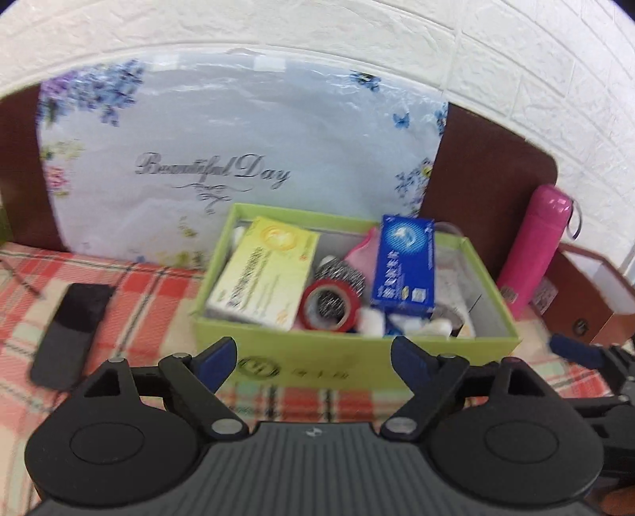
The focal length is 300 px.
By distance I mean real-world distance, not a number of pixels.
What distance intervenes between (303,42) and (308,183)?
15.3cm

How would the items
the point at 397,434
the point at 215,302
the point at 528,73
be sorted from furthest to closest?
the point at 528,73 > the point at 215,302 > the point at 397,434

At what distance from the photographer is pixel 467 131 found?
26.9cm

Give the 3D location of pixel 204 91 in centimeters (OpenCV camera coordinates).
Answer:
(-10.5, -17.2, 23.5)

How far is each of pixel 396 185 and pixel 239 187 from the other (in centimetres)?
17.1

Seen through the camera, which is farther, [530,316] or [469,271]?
[530,316]

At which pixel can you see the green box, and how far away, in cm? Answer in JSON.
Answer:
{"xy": [357, 357], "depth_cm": 21.5}

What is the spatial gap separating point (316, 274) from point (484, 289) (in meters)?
0.184

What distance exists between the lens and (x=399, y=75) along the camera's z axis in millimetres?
253

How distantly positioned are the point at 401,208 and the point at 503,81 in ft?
0.708

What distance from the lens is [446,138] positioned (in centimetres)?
27.5

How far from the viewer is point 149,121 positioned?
0.244m

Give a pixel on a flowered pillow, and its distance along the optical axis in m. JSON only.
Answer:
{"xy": [199, 159], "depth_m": 0.278}

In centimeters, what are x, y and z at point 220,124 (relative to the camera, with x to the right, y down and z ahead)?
(-9.2, -14.2, 25.7)

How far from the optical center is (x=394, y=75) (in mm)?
253

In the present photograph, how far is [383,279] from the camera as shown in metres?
0.237

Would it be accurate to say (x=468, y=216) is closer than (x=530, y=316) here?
Yes

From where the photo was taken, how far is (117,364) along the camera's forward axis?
0.081m

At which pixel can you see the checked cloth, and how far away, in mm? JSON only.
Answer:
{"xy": [131, 286], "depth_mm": 305}

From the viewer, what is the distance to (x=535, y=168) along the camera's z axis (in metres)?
0.293
